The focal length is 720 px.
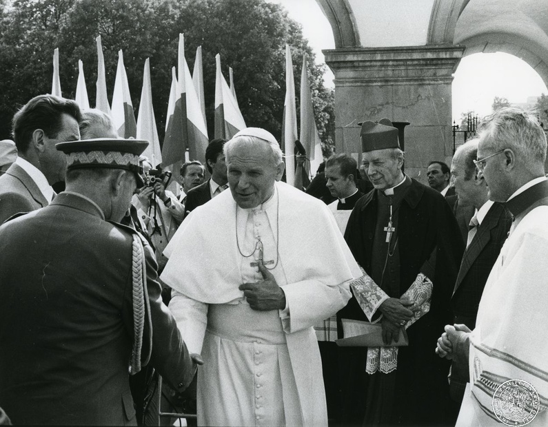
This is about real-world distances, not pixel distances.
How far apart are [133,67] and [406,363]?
30.6m

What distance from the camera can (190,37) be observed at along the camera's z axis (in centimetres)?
3397

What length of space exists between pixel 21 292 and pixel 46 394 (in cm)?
36

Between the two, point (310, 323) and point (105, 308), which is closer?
point (105, 308)

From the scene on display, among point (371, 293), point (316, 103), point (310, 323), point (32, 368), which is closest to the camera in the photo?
point (32, 368)

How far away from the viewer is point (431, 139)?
974 centimetres

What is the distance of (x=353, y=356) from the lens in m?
5.26

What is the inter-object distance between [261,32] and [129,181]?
31.9 metres

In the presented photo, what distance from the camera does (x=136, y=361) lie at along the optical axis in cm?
271

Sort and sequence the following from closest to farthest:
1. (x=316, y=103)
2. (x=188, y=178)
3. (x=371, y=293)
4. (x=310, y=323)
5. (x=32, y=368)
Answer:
1. (x=32, y=368)
2. (x=310, y=323)
3. (x=371, y=293)
4. (x=188, y=178)
5. (x=316, y=103)

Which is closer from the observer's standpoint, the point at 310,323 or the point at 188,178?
the point at 310,323

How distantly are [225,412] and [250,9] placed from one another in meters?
31.3

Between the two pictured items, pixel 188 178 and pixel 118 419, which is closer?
pixel 118 419

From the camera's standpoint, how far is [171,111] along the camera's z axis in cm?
1344

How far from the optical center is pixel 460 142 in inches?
1204

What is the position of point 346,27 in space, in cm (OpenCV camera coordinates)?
(98, -251, 973)

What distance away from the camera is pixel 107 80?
1321 inches

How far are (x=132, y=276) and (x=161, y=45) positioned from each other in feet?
109

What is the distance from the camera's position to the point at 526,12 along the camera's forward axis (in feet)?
51.8

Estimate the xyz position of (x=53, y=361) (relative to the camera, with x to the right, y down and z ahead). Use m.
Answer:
(-0.76, 0.51, 2.47)

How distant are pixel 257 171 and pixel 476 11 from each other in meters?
12.9

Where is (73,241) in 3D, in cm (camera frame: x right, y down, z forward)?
(-70, 10, 252)

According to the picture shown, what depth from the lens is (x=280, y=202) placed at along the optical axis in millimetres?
3996
